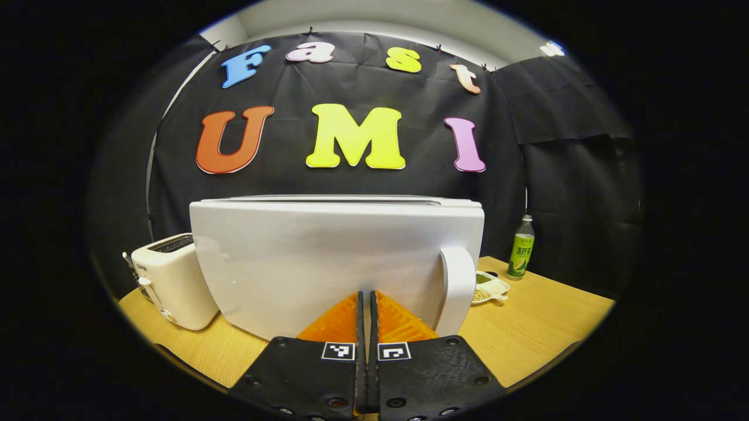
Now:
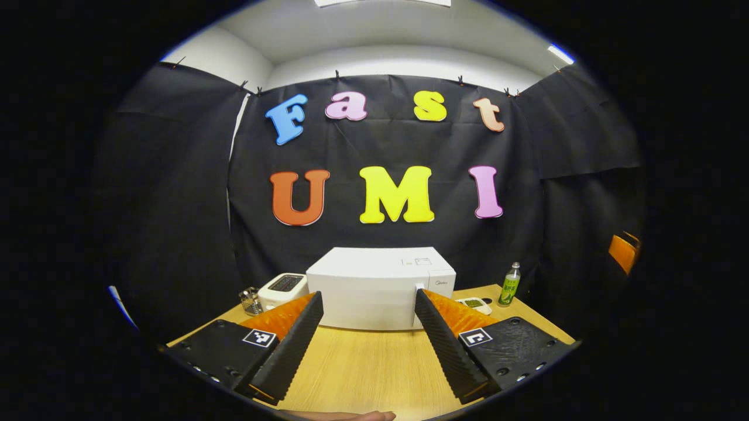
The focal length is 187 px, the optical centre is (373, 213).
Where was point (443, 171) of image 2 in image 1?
[415, 117]
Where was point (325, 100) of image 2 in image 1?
[290, 48]
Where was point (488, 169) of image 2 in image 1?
[466, 122]
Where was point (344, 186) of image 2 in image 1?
[290, 123]
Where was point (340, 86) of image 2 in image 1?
[310, 38]
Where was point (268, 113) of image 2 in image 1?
[225, 62]
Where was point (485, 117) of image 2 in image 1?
[462, 79]
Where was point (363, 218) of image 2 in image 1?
[310, 161]
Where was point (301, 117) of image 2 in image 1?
[257, 62]
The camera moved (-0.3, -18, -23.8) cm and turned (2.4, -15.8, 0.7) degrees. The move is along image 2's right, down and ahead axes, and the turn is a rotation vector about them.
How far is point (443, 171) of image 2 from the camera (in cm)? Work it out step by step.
In image 1: (415, 117)
Lens distortion: too large to triangulate
Depth ≈ 81.9 cm
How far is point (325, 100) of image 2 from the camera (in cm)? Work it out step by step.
In image 1: (290, 48)
Lens distortion: too large to triangulate
Depth ≈ 83.0 cm
